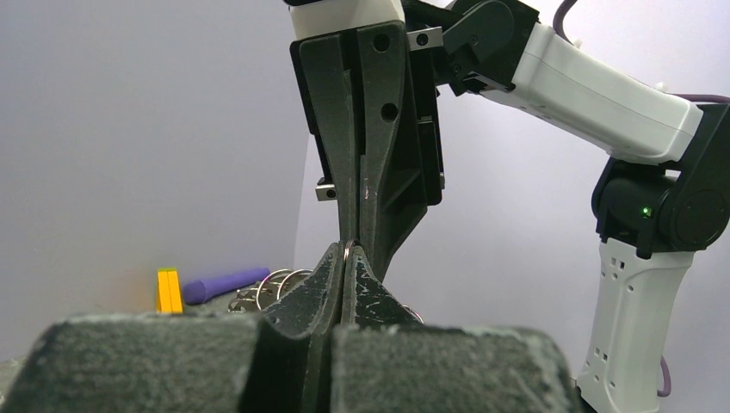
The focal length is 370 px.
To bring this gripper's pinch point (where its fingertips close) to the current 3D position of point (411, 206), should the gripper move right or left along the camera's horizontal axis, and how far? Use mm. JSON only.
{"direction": "right", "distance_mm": 33}

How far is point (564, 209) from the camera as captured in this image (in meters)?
0.686

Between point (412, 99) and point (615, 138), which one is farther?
point (615, 138)

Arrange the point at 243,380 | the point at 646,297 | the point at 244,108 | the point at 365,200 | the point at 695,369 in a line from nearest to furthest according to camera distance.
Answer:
the point at 243,380 < the point at 365,200 < the point at 646,297 < the point at 695,369 < the point at 244,108

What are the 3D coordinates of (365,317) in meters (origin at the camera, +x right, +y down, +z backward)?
(0.000, 0.023, -0.078)

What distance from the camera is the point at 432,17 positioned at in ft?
0.855

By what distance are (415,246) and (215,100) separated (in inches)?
20.63

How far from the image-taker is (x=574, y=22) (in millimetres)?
651

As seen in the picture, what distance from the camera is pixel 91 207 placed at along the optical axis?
0.593 metres

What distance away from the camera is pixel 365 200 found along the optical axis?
0.543ft

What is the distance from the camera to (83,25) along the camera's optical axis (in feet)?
1.745

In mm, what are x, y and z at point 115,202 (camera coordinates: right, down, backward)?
(-420, -10, -622)

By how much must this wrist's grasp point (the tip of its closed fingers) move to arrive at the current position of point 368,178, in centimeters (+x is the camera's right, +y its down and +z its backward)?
(0.8, -3.1, -1.9)

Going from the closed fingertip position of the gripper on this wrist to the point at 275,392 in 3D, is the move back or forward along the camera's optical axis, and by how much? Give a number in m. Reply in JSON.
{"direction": "back", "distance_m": 0.107}

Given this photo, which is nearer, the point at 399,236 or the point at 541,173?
the point at 399,236

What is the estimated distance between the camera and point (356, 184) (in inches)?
6.69

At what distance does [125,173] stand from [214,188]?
0.181 metres

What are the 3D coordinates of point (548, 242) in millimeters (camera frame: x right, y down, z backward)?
(352, 64, -704)

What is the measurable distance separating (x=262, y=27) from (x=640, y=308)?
0.811 m

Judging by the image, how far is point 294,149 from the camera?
0.955 metres

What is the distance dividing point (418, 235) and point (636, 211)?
519 millimetres

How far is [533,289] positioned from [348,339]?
30.84 inches

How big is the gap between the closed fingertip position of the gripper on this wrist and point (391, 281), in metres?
0.761

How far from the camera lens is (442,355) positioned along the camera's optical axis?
3.2 centimetres

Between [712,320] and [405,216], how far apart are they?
683mm

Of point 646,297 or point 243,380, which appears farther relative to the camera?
point 646,297

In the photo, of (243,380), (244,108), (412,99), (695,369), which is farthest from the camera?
(244,108)
